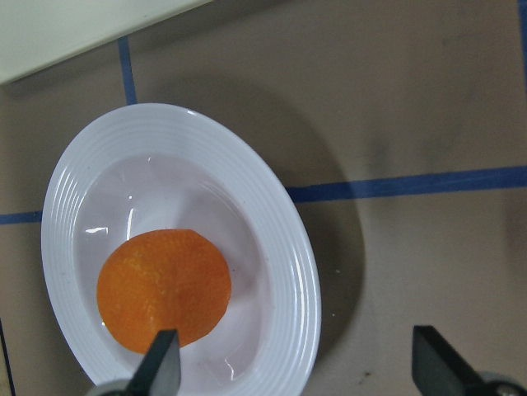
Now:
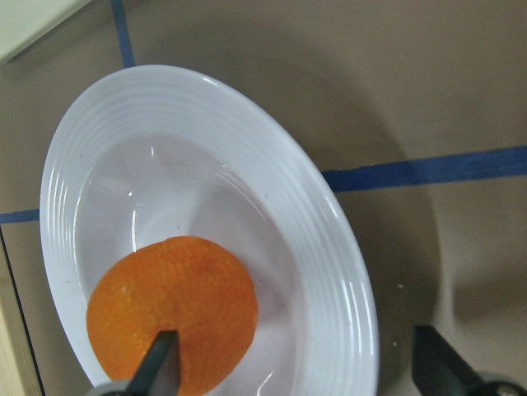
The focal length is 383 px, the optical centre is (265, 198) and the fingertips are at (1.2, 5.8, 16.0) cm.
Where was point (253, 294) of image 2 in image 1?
[228, 274]
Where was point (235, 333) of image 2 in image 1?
[214, 297]
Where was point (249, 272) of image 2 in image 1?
[225, 260]
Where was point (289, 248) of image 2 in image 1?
[259, 242]
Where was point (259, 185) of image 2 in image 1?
[239, 194]
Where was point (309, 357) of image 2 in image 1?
[271, 323]
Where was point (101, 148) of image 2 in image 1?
[107, 163]
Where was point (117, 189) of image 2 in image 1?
[116, 194]
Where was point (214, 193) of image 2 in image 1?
[199, 199]
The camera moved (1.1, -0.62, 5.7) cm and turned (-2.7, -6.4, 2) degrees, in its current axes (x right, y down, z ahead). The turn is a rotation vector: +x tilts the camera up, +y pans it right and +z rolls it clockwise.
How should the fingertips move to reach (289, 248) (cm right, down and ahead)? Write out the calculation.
Match in image 1: (259, 242)
Lens distortion: small
Without the rotation = (259, 242) rotated by (2.7, 6.4, -2) degrees = (303, 223)
Disparity in y = 223 - 248 = -25 px
Pixels from centre = 223 - 198 = 25 px
Depth = (focal length * move down - pixels from centre * move ahead) / disparity = (383 * (-0.62) - 25 * 5.7) / (-25) = (-237.46 - 142.5) / (-25) = -379.96 / (-25) = 15.2 cm
Right of the camera = (x - centre x) * depth / focal length = (289 - 265) * 15.2 / 383 = 1.0 cm
Down from the camera = (y - centre y) * depth / focal length = (248 - 198) * 15.2 / 383 = 2.0 cm
Offset = (right, down, depth) - fingertips = (1.0, 2.0, 15.2) - (1.2, 5.8, 16.0) = (-0.2, -3.8, -0.8) cm
Between the fingers? no
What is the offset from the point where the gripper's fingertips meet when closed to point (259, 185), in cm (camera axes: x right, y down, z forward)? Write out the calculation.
Match in image 1: (239, 194)
Lens distortion: small
Without the rotation = (239, 194) rotated by (2.7, 6.4, -2) degrees = (281, 176)
Disparity in x = 281 - 259 = 22 px
Pixels from centre = 281 - 265 = 16 px
Depth = (focal length * move right - pixels from centre * move ahead) / disparity = (383 * 1.1 - 16 * 5.7) / 22 = (421.3 - 91.2) / 22 = 330.1 / 22 = 15.0 cm
Right of the camera = (x - centre x) * depth / focal length = (259 - 265) * 15.0 / 383 = -0.2 cm
Down from the camera = (y - centre y) * depth / focal length = (185 - 198) * 15.0 / 383 = -0.5 cm
Offset = (right, down, depth) - fingertips = (-0.2, -0.5, 15.0) - (1.2, 5.8, 16.0) = (-1.4, -6.3, -1.0) cm
Between the fingers? no
